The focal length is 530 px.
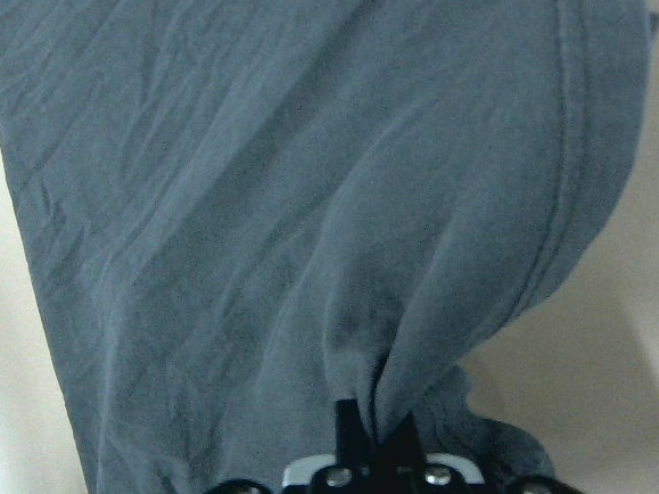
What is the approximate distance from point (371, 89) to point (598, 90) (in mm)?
85

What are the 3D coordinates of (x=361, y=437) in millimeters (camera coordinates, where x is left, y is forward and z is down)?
(-8, 134, 48)

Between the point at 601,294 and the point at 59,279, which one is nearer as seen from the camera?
the point at 601,294

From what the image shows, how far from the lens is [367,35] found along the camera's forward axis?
21.3 cm

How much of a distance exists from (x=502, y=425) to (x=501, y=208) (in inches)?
2.71

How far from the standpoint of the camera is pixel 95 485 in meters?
0.326

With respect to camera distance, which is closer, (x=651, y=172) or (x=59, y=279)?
(x=651, y=172)

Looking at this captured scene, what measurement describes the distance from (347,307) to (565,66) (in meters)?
0.106

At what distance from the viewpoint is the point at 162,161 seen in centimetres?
28.1

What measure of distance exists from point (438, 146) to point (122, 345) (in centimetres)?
19.7

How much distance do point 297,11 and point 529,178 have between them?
0.428 ft

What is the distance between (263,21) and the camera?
0.243 metres

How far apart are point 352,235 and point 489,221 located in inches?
2.05

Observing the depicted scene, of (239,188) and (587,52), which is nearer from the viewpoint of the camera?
(587,52)

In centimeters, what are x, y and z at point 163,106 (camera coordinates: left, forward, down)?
(8.9, 28.2, -7.6)

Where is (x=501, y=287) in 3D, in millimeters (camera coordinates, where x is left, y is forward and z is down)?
(-54, 164, 13)

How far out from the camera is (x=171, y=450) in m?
0.276

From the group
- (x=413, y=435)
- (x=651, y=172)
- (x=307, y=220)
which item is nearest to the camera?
(x=413, y=435)

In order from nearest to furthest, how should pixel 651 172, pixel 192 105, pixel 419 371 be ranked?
1. pixel 419 371
2. pixel 651 172
3. pixel 192 105

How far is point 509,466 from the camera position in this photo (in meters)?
0.163

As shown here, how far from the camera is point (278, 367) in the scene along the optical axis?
0.228 metres

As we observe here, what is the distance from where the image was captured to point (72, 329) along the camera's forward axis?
326mm

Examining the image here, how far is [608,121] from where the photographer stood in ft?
0.533
